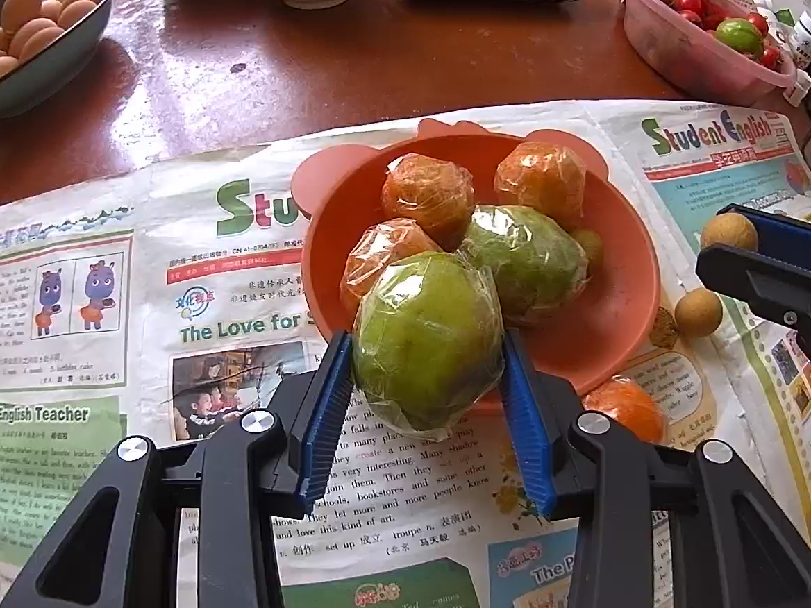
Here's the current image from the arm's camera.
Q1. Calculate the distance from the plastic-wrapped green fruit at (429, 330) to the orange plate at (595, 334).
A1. 111 millimetres

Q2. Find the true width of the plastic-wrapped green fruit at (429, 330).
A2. 38 millimetres

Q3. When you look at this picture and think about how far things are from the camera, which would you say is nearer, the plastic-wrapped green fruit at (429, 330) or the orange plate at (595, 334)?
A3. the plastic-wrapped green fruit

